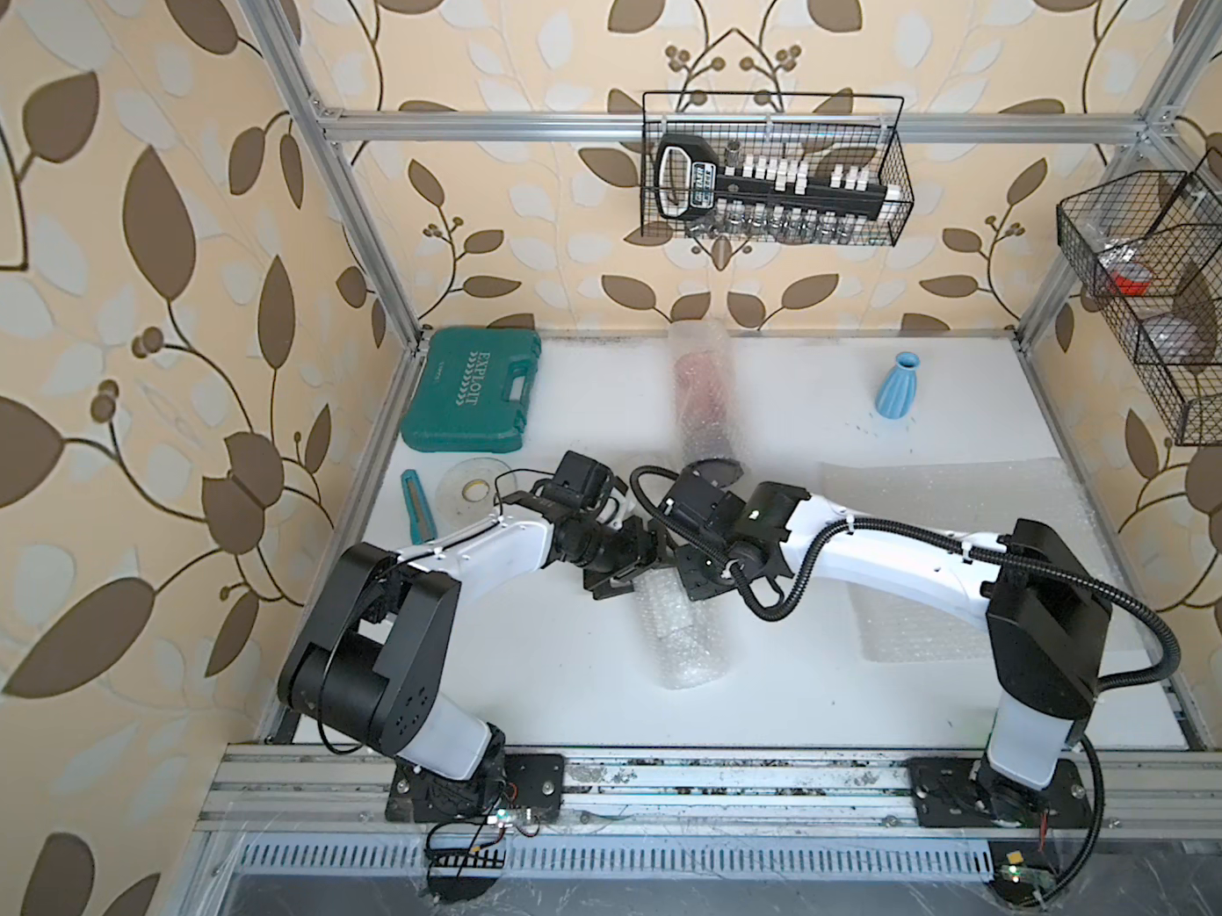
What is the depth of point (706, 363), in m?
1.055
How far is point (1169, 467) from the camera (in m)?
0.922
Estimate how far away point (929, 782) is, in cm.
75.5
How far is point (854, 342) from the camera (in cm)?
123.1
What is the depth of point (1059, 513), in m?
0.985
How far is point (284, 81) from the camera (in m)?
0.872
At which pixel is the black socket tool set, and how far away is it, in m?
(757, 195), 0.862 m
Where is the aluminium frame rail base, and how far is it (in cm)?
(640, 840), 72.6 cm
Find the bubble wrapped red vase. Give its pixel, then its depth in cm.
(704, 360), 105.9 cm
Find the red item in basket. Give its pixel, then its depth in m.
(1120, 284), 0.829 m
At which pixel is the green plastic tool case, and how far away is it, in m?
(472, 389), 1.083 m
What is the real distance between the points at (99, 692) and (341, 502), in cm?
45.3
